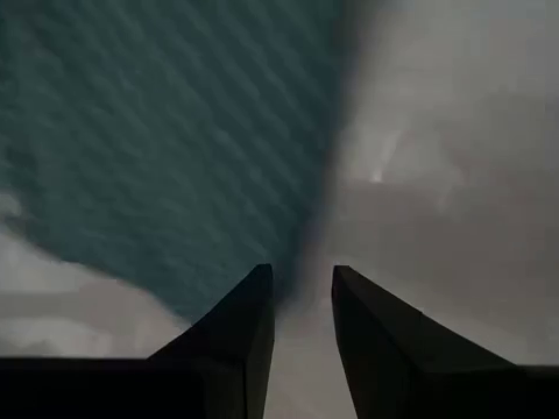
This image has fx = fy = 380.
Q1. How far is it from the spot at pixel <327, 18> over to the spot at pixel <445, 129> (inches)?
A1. I'd say 1.9 inches.

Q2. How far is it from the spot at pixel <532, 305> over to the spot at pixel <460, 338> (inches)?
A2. I'd say 2.2 inches.

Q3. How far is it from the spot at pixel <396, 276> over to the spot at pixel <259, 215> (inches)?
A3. I'd say 2.1 inches.

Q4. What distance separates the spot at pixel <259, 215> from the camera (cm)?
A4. 14.1 centimetres.

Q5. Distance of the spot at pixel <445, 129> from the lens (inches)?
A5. About 4.3 inches.

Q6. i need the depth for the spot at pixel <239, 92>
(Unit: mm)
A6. It's about 133 millimetres away.

